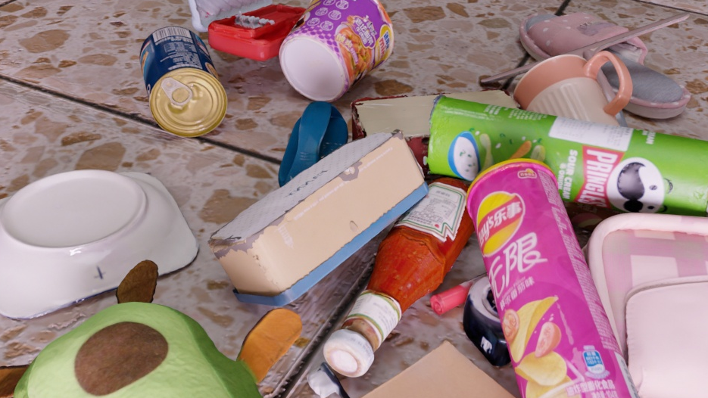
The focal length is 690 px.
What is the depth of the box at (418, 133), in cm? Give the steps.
Opposite edges: (351, 116), (516, 107)
Real size ≈ 16.2 cm
Apparent size = sqrt((516 - 351)^2 + (116 - 107)^2) = 165 px
Distance from the camera = focal length * real size / apparent size = 690 * 16.2 / 165 = 67.7 cm
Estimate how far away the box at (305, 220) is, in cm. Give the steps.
Opposite edges: (230, 281), (412, 153)
Real size ≈ 17.4 cm
Apparent size = sqrt((412 - 230)^2 + (281 - 153)^2) = 223 px
Distance from the camera = focal length * real size / apparent size = 690 * 17.4 / 223 = 53.8 cm
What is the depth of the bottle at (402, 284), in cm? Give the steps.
Opposite edges: (466, 185), (331, 367)
Real size ≈ 17.6 cm
Apparent size = sqrt((466 - 331)^2 + (367 - 185)^2) = 227 px
Distance from the camera = focal length * real size / apparent size = 690 * 17.6 / 227 = 53.5 cm
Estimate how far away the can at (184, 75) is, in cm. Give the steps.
Opposite edges: (158, 29), (203, 135)
Real size ≈ 12.1 cm
Apparent size = sqrt((203 - 158)^2 + (135 - 29)^2) = 115 px
Distance from the camera = focal length * real size / apparent size = 690 * 12.1 / 115 = 72.6 cm
